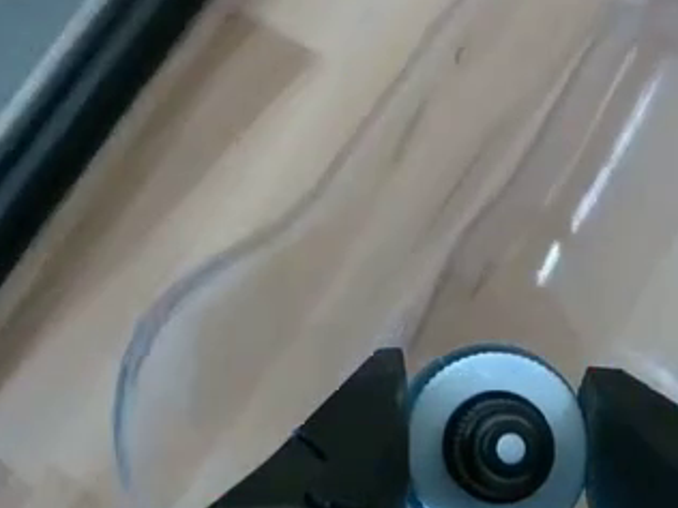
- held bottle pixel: (496, 453)
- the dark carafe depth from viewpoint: not in the image
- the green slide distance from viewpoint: no green slide in view
